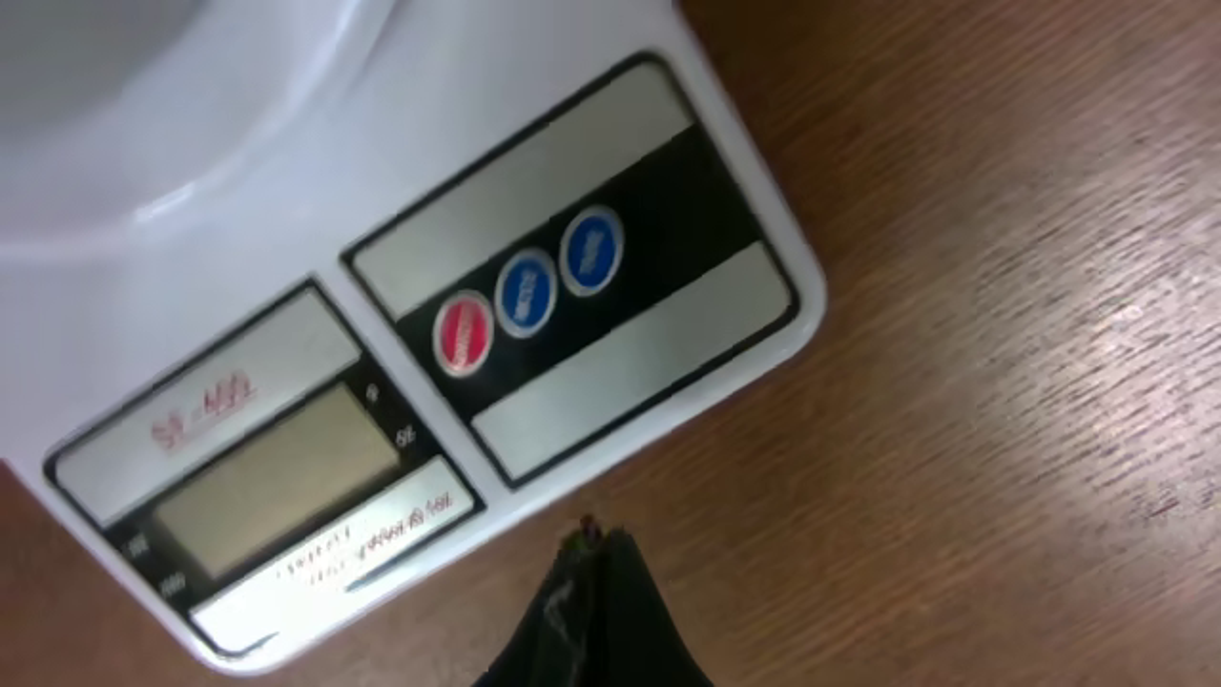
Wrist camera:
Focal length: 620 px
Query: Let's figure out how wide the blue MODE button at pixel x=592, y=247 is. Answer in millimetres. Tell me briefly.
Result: The blue MODE button at pixel x=592, y=247 measures 11 millimetres across.
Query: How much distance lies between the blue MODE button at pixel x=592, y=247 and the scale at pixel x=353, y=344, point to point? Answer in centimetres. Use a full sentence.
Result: The scale at pixel x=353, y=344 lies at a distance from the blue MODE button at pixel x=592, y=247 of about 4.8 centimetres.
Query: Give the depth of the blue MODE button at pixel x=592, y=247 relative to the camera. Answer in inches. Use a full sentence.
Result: The z-distance from the camera to the blue MODE button at pixel x=592, y=247 is 4.4 inches.
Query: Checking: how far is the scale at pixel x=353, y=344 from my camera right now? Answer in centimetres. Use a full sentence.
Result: From where the picture was taken, the scale at pixel x=353, y=344 is about 11.6 centimetres away.
